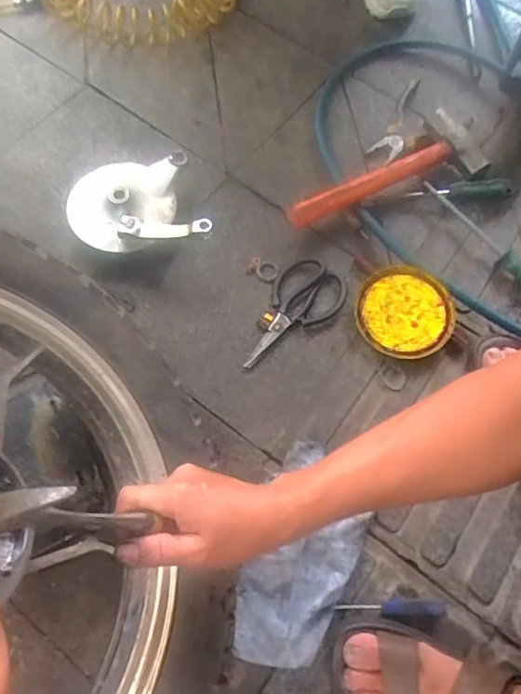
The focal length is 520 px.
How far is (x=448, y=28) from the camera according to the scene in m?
0.867

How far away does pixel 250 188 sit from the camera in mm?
780

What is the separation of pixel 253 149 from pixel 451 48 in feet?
1.257

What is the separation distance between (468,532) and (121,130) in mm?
739

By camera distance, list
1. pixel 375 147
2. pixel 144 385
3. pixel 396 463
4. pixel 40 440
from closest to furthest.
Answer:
pixel 396 463 → pixel 144 385 → pixel 40 440 → pixel 375 147

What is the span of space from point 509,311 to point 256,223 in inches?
14.72

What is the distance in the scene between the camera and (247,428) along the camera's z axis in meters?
0.652

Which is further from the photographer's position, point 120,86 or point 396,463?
point 120,86

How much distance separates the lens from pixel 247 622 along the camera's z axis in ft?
1.858

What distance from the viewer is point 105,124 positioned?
805 mm

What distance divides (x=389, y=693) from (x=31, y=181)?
776 millimetres

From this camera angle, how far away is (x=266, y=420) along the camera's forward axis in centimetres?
65.4

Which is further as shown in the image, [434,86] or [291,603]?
[434,86]

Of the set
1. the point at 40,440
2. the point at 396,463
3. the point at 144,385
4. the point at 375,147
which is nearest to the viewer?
the point at 396,463

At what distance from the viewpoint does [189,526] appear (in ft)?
1.329

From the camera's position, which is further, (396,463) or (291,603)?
(291,603)

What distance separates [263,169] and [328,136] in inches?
4.61

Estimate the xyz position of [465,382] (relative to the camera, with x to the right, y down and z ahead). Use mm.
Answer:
(159, 27, 410)

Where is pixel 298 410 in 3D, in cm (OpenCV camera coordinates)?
(4.7, 7.8, 65.8)

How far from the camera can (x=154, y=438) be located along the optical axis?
54.7 centimetres

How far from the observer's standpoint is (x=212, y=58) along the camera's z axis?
33.65 inches

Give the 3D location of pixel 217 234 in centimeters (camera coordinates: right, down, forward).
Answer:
(-6.2, -16.2, 74.5)

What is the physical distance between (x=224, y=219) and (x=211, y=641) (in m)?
0.523
